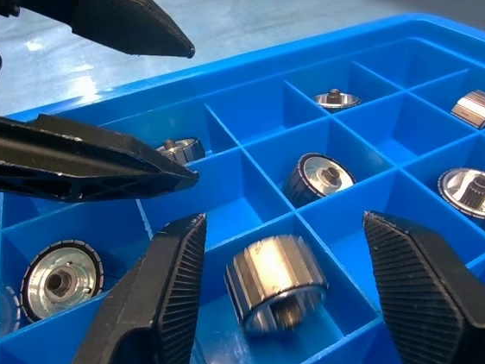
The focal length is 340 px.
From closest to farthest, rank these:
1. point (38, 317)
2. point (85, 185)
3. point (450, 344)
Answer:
point (450, 344) < point (85, 185) < point (38, 317)

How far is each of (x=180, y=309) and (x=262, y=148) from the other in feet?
0.41

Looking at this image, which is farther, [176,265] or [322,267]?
[322,267]

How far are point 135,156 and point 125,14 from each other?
3.06 inches

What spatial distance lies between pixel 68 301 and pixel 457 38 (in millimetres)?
265

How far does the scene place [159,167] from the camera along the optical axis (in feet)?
0.36

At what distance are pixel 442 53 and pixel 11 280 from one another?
0.28 meters

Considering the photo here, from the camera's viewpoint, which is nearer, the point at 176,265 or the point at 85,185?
the point at 176,265

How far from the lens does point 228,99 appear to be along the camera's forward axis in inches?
8.25

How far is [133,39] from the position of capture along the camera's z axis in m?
0.15

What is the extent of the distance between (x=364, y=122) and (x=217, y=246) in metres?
0.13

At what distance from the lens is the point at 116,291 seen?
67 millimetres

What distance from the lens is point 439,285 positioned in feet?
0.22

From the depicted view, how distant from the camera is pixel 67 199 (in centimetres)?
10.4

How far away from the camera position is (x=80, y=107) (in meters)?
0.17

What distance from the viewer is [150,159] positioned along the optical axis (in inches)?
4.30

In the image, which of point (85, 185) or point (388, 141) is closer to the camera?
point (85, 185)

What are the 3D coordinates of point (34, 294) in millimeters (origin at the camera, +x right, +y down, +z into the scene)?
(-87, 47, 141)

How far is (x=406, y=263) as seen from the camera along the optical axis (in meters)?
0.08

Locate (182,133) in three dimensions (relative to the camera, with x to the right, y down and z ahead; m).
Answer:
(-0.036, -0.030, 0.207)

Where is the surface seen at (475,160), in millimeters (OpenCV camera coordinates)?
(126, -12, 181)

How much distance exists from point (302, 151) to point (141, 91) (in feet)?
0.31

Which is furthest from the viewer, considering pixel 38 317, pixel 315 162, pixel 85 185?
pixel 315 162
